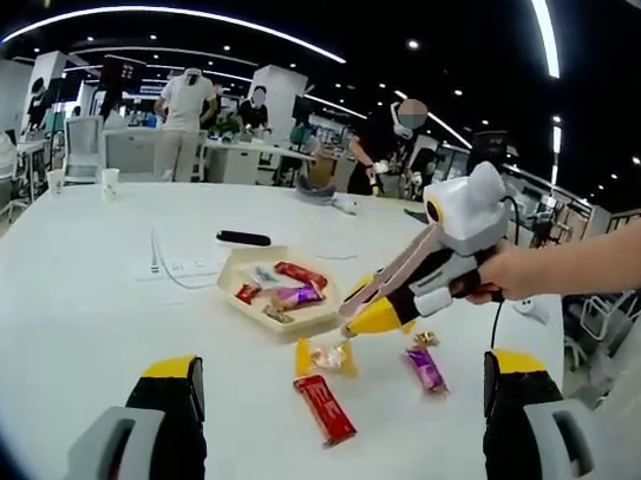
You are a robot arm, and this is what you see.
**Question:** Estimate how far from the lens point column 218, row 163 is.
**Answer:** 262.0 centimetres

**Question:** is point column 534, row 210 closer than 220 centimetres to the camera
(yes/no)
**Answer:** no

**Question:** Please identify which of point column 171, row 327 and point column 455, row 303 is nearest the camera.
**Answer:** point column 171, row 327

